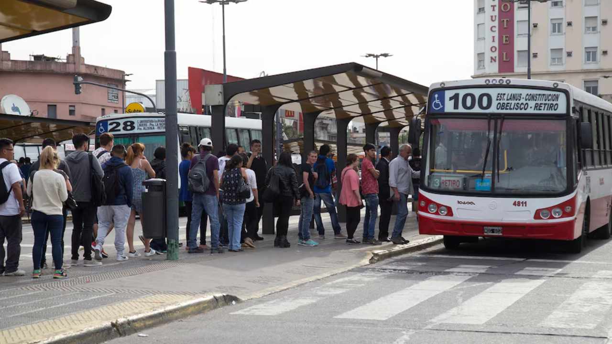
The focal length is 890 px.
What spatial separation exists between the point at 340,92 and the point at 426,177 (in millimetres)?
3618

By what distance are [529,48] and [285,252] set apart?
33.4 metres

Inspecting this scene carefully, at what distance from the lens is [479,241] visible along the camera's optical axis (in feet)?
58.5

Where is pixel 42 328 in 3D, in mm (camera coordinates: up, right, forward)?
(-1313, -2207, 7457)

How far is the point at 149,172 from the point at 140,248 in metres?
2.08

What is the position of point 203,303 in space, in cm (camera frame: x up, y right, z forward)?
(-135, -105, 912)

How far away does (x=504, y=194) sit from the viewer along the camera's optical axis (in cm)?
1387

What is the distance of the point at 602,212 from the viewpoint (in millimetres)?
17047

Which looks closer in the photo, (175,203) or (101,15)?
(101,15)

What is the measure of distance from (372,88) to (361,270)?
5681 mm

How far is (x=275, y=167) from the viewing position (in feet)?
48.3

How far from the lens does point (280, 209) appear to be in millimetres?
14664

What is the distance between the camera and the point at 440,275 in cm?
1192

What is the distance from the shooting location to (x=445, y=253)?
15.1 meters

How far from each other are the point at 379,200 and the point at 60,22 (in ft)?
28.1

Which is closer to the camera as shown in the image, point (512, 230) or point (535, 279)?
point (535, 279)

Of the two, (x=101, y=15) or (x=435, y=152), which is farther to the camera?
(x=435, y=152)

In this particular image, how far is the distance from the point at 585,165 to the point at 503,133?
5.77 feet

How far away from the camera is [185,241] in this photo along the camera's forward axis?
1683cm

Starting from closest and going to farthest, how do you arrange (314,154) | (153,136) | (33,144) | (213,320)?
(213,320), (314,154), (153,136), (33,144)

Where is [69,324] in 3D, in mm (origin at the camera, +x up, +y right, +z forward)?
(-1310, -2037, 7648)

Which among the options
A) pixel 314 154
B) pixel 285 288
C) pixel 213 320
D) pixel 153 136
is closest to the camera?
pixel 213 320

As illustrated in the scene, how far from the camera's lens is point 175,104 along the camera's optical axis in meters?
12.6
